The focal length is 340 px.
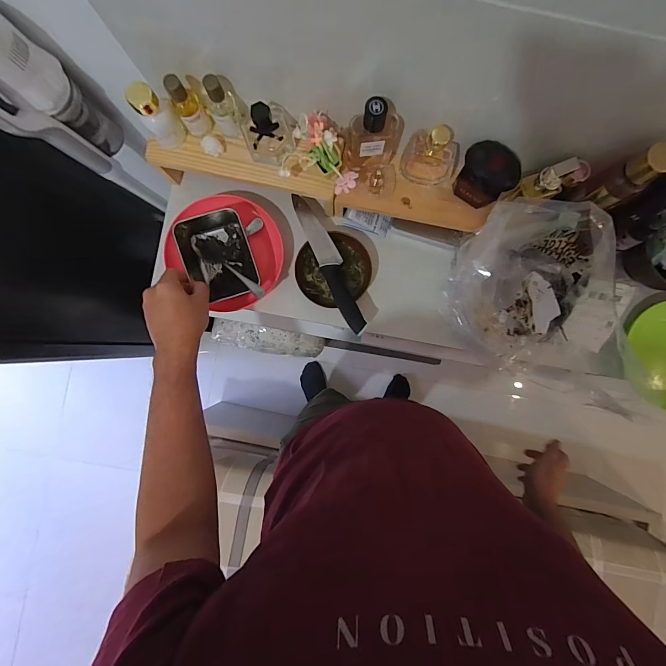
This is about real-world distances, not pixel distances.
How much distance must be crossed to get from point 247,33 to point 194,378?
45.2 centimetres

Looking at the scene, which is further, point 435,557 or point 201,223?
point 201,223

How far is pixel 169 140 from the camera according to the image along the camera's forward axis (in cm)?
52.3

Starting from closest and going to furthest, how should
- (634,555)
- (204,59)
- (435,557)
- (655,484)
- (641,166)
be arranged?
(435,557)
(641,166)
(204,59)
(634,555)
(655,484)

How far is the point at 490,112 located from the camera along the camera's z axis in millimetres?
435

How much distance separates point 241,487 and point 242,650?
764 millimetres

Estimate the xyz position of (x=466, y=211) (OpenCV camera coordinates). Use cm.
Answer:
(22.3, -20.1, 55.5)

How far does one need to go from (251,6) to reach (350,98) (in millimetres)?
150

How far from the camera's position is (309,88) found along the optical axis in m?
0.479

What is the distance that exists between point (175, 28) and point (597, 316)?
70.8 centimetres

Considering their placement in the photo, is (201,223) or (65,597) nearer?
(201,223)

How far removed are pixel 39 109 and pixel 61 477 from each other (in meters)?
1.568

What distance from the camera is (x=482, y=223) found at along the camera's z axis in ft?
1.787

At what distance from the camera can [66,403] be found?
1.489 meters

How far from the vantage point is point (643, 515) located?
108.6 cm

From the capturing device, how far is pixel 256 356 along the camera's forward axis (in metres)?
1.489

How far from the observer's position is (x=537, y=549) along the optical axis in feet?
0.865

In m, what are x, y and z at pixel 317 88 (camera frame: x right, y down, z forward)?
(-0.021, -0.336, 0.475)

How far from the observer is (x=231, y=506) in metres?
0.883

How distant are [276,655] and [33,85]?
75.5 cm

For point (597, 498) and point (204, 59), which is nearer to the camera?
point (204, 59)

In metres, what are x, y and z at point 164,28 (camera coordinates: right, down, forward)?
(-0.211, -0.384, 0.446)

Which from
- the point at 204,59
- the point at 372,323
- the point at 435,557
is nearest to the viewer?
the point at 435,557
